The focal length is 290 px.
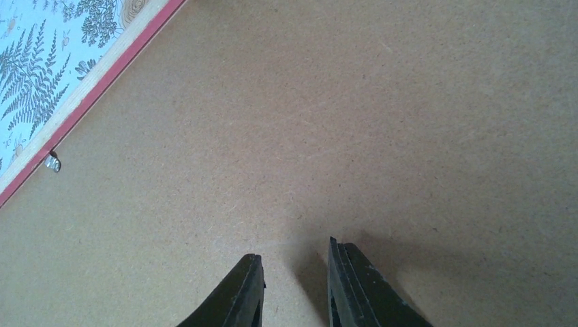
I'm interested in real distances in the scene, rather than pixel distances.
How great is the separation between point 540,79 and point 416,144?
0.130 feet

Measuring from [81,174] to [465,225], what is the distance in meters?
0.218

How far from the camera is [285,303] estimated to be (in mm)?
114

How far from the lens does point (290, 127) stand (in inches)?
4.91

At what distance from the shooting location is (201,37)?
16.1 cm

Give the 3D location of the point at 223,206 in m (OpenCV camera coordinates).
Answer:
(-0.031, 0.019, 0.134)

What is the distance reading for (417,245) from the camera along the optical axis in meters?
0.095

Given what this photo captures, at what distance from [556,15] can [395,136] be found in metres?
0.059

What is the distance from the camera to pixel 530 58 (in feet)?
0.296

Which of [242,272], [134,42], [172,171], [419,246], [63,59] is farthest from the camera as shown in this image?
[63,59]

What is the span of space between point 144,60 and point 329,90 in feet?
0.421

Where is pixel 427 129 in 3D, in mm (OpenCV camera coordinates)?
(47, -13, 100)

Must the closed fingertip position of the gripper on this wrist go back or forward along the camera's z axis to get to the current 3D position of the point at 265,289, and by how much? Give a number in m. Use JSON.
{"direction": "forward", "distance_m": 0.022}

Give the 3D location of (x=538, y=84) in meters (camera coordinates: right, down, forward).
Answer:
(0.076, -0.025, 0.088)

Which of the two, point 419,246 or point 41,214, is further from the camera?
point 41,214

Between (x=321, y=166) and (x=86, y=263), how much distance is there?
0.517 feet

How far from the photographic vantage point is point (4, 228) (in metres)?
0.226

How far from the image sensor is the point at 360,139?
11.0cm

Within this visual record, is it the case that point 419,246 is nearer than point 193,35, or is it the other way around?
point 419,246

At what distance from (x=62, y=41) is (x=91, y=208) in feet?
0.533

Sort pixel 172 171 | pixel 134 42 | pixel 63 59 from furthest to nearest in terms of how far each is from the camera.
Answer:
pixel 63 59 → pixel 134 42 → pixel 172 171

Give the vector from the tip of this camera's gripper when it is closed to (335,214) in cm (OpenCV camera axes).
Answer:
(1.5, -1.6, 1.5)

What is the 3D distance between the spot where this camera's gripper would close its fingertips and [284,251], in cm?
2.2

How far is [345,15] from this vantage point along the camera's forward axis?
12.2 cm

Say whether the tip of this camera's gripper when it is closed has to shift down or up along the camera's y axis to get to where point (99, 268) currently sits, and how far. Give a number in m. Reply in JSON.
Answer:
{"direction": "down", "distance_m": 0.025}

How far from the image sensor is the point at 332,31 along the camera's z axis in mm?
123
